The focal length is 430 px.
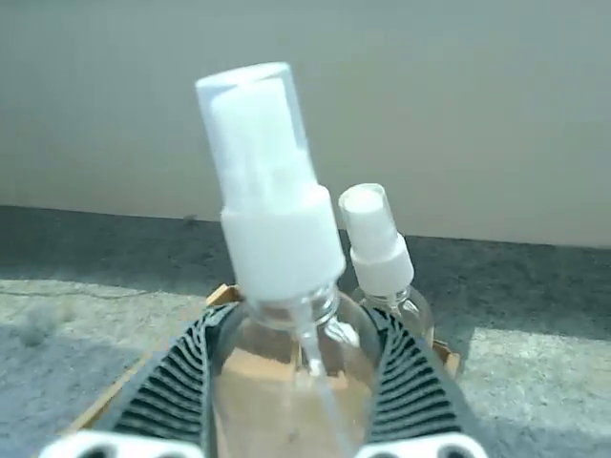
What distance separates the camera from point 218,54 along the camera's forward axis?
35.7 cm

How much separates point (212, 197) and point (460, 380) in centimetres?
28.3

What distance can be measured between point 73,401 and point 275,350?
0.227 m

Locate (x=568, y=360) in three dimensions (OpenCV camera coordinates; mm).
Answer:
(155, 81, 265)

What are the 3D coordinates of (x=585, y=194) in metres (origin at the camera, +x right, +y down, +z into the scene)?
(0.213, -0.028, 0.341)

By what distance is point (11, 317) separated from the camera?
0.332 metres

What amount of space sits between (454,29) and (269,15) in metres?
0.138

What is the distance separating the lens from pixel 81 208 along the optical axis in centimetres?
47.6

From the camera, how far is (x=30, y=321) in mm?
327

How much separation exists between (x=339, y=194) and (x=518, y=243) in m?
0.162

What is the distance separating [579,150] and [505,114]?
62 mm

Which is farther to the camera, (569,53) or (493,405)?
(569,53)

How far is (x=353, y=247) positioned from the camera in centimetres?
16.8

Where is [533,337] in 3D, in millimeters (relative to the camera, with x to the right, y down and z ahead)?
(142, 71, 283)

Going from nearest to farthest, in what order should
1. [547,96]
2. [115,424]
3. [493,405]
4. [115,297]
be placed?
[115,424]
[493,405]
[547,96]
[115,297]

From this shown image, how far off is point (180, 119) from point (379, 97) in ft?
0.596

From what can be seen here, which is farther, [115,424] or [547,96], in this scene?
[547,96]

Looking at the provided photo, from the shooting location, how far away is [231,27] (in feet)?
1.126

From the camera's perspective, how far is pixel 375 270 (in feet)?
0.549

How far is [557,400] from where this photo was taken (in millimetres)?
243

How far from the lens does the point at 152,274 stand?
37.0 cm

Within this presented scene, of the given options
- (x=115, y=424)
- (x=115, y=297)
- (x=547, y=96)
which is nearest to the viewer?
(x=115, y=424)

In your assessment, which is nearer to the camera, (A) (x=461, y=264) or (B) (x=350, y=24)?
(B) (x=350, y=24)
